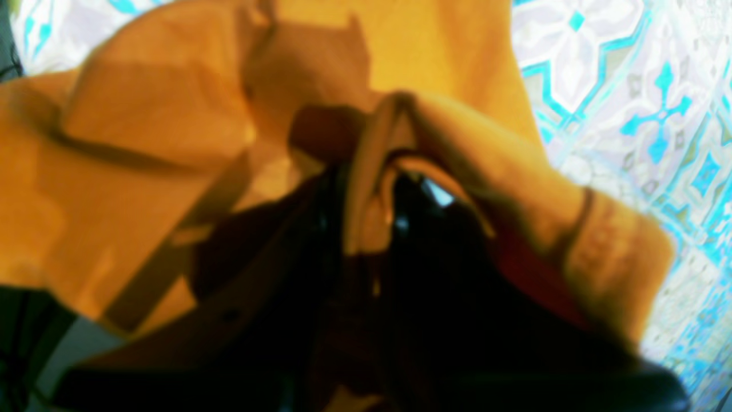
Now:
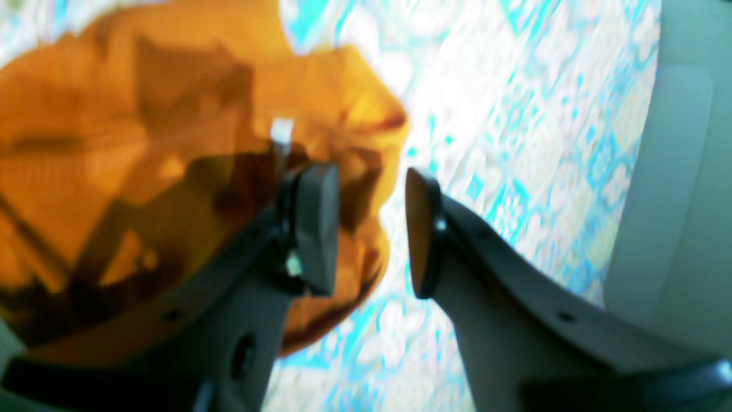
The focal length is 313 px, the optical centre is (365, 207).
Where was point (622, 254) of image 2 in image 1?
out of view
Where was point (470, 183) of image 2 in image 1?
[703, 166]
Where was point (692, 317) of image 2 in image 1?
out of view
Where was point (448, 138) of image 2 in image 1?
[686, 101]
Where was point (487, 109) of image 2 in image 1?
out of view
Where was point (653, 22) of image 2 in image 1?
out of view
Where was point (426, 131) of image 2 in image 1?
[657, 95]
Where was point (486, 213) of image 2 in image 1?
[720, 211]
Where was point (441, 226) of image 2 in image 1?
on the gripper
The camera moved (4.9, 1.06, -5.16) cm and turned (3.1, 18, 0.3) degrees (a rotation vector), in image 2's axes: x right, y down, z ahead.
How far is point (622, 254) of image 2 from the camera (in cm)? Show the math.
In image 1: out of view, so can't triangulate
Depth by eye ≈ 69.4 cm
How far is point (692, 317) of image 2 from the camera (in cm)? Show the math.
In image 1: out of view, so can't triangulate
Depth by eye ≈ 63.0 cm
